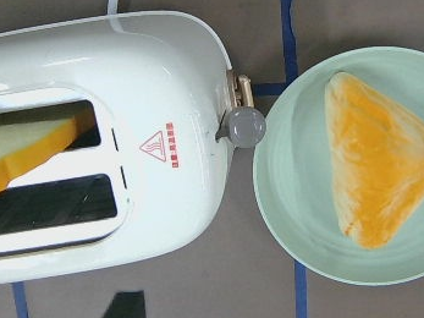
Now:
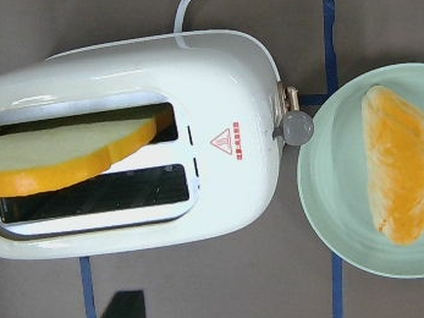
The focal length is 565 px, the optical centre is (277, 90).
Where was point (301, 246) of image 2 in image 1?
[260, 252]
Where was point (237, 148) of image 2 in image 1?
[172, 154]
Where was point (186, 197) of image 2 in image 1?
[114, 213]
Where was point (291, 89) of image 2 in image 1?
[243, 79]
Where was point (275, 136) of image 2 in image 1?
[220, 137]
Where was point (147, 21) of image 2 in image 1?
[76, 1]
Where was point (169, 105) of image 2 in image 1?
[88, 103]
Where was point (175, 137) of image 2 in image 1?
[97, 142]
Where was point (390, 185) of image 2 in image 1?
[357, 184]
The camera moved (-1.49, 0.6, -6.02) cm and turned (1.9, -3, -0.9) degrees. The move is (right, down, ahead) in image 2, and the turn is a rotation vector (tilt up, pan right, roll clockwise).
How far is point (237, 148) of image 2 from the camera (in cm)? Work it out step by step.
Match in image 1: (172, 154)
Lens distortion: small
Without the rotation = (172, 154) rotated by (-1.9, 3, 0.9) degrees = (201, 171)
Shift in x = 201 − 237 = -36 px
Pixels from centre = 201 − 277 = -76 px
Depth = (focal length × move right − pixels from centre × move ahead) ÷ shift = (565 × (-1.49) − (-76) × (-6.02)) ÷ (-36) = (-841.85 − 457.52) ÷ (-36) = -1299.37 ÷ (-36) = 36.1 cm
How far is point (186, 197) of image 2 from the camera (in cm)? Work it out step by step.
Match in image 1: (114, 213)
Lens distortion: small
Without the rotation = (114, 213) rotated by (-1.9, 3, 0.9) degrees = (142, 229)
Shift in x = 142 − 186 = -44 px
Pixels from centre = 142 − 277 = -135 px
Depth = (focal length × move right − pixels from centre × move ahead) ÷ shift = (565 × (-1.49) − (-135) × (-6.02)) ÷ (-44) = (-841.85 − 812.7) ÷ (-44) = -1654.55 ÷ (-44) = 37.6 cm
